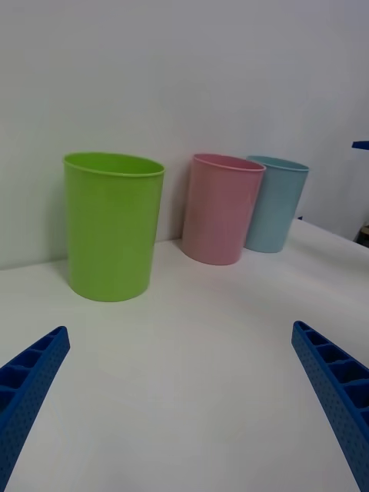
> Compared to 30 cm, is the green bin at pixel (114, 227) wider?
no
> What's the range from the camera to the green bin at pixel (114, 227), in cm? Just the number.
44.4
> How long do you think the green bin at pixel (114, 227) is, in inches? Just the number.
10.3
